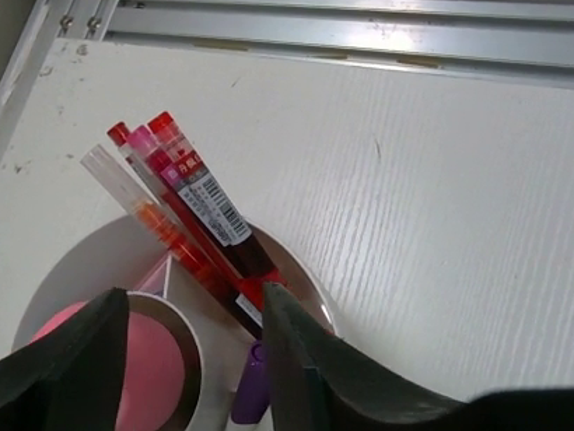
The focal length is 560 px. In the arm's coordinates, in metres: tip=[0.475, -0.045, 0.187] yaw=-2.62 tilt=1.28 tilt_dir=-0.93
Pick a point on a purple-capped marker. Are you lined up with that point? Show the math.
Purple-capped marker: pixel (254, 391)
Spot straight below the gripper: (326, 368)
Gap right in the image ≈ -0.001 m
Gap up in the image ≈ -0.020 m
Image right, in the arm's axes = (cos(yaw), sin(yaw)) = (cos(-2.62), sin(-2.62)) = (-0.867, -0.498)
Image up, in the arm's axes = (-sin(yaw), cos(yaw)) = (0.498, -0.867)
Move = gap right × image right + gap up × image up = -0.001 × (-0.867, -0.498) + (-0.020) × (0.498, -0.867) = (-0.009, 0.018) m
Goal = tip + move = (0.475, -0.045) + (-0.009, 0.018) = (0.466, -0.027) m
Distance to move = √((-0.009)² + 0.018²) = 0.02012 m
Lined up (within 0.02 m)? 0.02012 ≥ 0.02, so no
